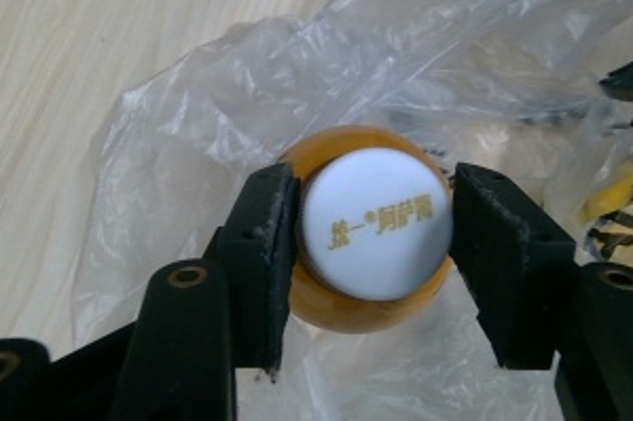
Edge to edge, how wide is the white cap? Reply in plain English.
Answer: The real-world width of the white cap is close to 2.9cm.
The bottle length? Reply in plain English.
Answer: The longest visible dimension of the bottle is 5.0cm.
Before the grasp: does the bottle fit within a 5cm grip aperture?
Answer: yes
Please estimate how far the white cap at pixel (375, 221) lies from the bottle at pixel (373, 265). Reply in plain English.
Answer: The direct distance between the white cap at pixel (375, 221) and the bottle at pixel (373, 265) works out to 0.8cm.
